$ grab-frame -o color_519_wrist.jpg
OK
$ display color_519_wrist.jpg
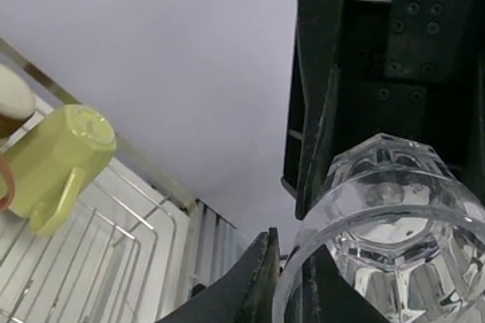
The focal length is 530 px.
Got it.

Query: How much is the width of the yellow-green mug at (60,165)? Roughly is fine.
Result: 0.08 m
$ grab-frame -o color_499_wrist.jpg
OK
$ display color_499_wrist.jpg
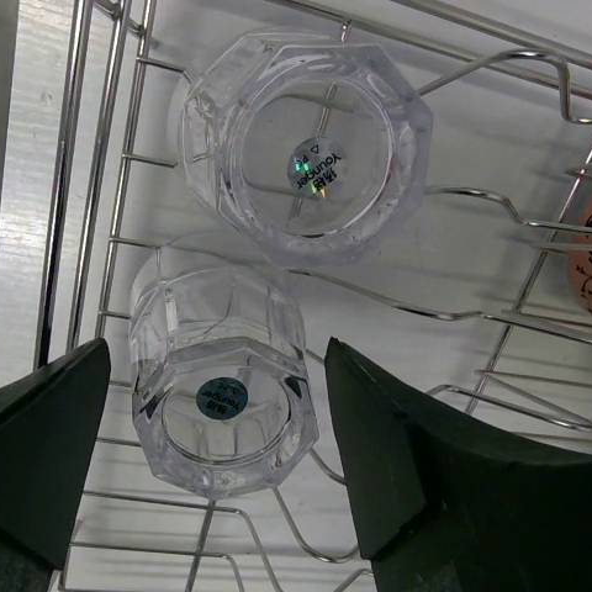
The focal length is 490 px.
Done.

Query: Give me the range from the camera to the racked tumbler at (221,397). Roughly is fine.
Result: 0.12 m
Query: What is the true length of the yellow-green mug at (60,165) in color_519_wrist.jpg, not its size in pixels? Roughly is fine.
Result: 0.13 m
